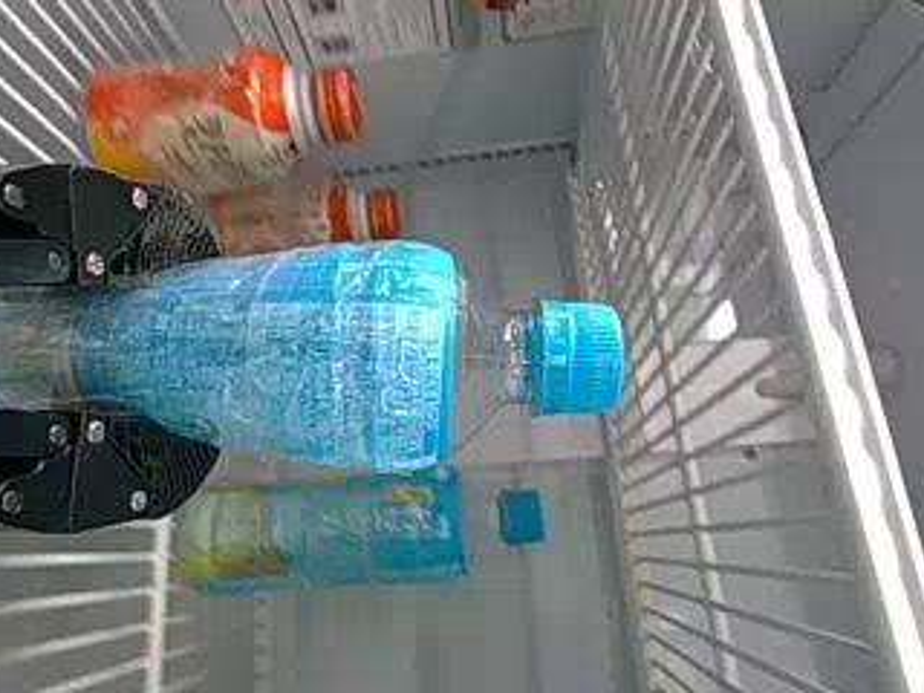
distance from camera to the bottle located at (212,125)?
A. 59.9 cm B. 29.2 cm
B. 29.2 cm
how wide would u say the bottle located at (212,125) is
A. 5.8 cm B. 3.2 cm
A. 5.8 cm
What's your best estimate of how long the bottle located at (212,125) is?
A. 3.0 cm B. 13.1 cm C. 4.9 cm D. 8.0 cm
B. 13.1 cm
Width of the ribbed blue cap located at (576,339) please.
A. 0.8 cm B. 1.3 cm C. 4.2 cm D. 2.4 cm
D. 2.4 cm
